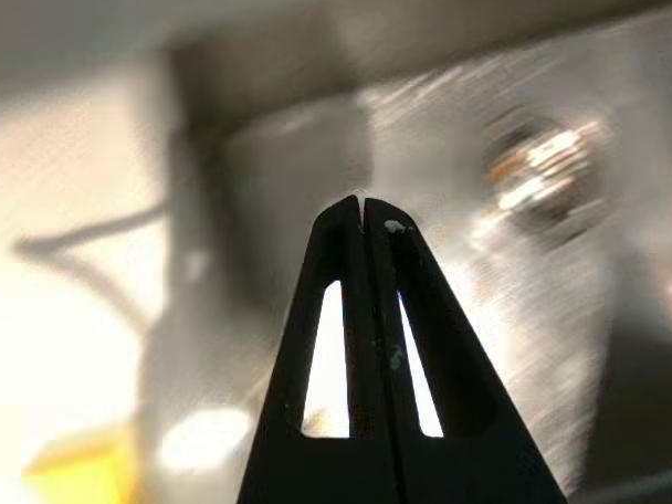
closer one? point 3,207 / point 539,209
point 3,207
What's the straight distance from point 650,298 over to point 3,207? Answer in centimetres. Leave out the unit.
47.1
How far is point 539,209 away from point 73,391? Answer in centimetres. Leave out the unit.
36.8
